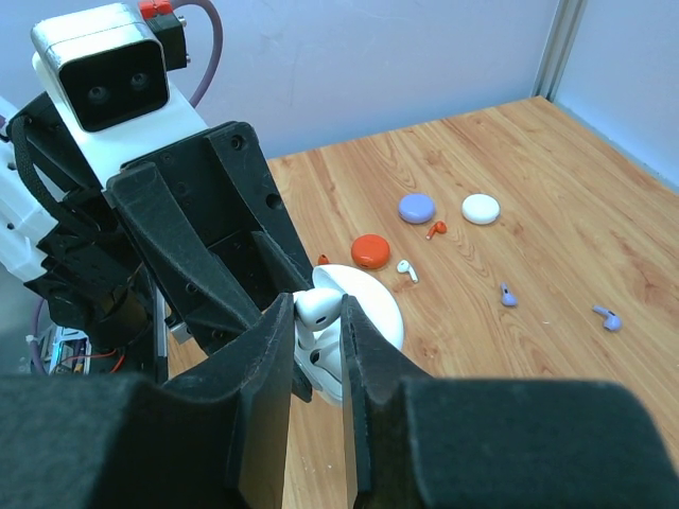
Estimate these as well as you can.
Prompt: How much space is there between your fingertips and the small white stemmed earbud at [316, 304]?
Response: 0.011 m

